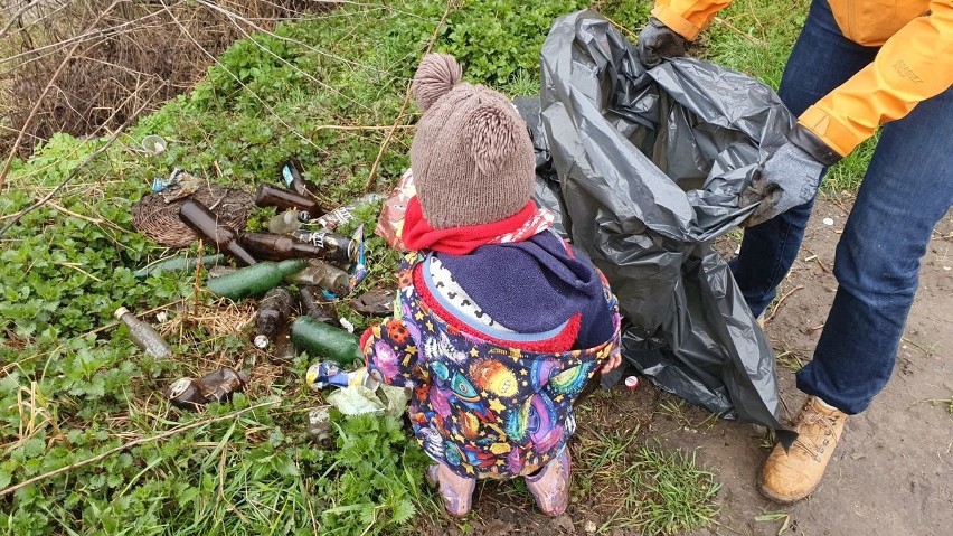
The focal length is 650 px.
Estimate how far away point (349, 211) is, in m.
3.16
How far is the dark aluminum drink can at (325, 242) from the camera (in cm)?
296.7
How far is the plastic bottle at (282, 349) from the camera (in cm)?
269.9
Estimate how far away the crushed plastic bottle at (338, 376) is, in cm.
249.6
